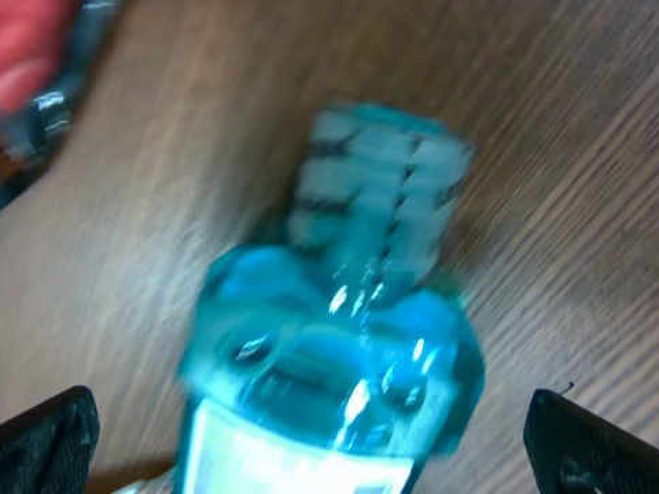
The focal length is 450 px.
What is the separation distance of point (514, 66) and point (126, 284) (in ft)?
0.41

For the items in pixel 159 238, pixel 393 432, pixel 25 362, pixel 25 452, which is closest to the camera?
pixel 25 452

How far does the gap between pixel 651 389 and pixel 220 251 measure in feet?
0.42

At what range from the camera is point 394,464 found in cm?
10.9

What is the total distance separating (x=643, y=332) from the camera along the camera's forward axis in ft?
0.40

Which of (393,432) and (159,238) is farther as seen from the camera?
(159,238)

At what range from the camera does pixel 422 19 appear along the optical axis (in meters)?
0.10

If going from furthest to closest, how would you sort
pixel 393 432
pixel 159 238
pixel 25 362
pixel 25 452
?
pixel 25 362 → pixel 159 238 → pixel 393 432 → pixel 25 452

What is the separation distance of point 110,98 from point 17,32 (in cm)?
2.6

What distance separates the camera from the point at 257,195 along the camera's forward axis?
121 millimetres

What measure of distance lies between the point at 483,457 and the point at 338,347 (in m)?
0.09

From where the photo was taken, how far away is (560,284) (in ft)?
0.39

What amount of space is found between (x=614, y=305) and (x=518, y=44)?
0.07 metres

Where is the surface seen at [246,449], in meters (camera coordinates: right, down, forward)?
(-0.020, 0.050, 0.108)

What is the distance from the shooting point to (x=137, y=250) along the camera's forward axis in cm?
13.3

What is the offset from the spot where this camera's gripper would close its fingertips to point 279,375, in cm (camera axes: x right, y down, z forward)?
(-0.7, -0.6, 0.3)

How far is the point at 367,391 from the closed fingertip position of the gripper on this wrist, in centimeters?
1.3

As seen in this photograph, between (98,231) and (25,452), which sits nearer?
(25,452)

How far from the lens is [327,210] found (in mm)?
84

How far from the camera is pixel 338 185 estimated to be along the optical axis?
3.23 inches

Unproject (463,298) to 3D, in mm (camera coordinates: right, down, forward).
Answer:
(37, 14, 125)

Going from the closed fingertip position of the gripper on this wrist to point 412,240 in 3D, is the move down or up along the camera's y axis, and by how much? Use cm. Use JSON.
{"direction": "up", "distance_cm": 3.6}

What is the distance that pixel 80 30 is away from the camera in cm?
9.8

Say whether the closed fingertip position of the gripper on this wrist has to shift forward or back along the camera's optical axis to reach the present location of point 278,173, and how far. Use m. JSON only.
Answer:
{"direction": "forward", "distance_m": 0.023}

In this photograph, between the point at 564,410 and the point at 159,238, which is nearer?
the point at 564,410

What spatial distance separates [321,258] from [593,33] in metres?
0.07

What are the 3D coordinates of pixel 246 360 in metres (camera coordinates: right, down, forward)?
(-0.018, 0.025, 0.097)
